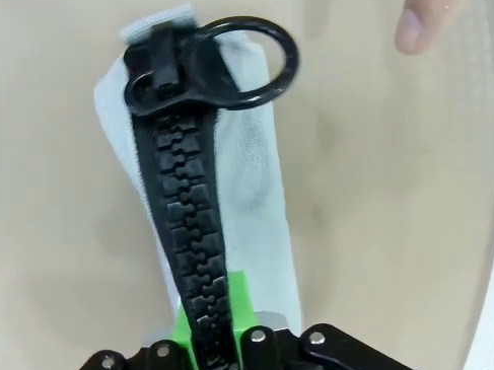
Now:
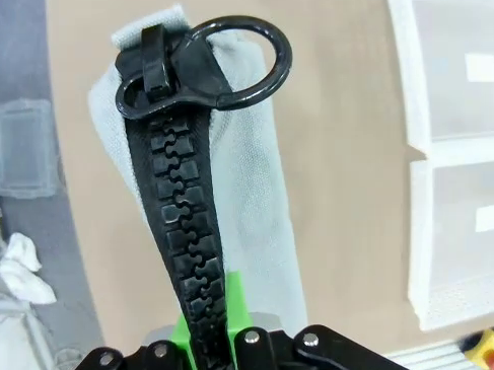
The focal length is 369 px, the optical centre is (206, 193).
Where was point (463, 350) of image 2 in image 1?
out of view
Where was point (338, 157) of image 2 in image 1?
[405, 181]
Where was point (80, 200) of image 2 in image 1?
out of view
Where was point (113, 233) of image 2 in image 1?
[8, 308]
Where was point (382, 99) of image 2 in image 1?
[479, 79]
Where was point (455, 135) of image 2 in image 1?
out of view
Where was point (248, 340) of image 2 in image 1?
on the gripper
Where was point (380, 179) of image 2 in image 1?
[462, 216]
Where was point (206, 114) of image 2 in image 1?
on the gripper
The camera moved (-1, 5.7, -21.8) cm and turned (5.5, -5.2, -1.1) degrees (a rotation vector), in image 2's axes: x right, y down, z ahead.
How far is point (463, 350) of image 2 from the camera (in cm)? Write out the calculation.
Match in image 1: out of view, so can't triangulate
Estimated depth ≈ 59.2 cm
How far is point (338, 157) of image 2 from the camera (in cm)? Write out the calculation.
Match in image 1: (405, 181)
Lens distortion: too large to triangulate
Estimated depth ≈ 41.9 cm
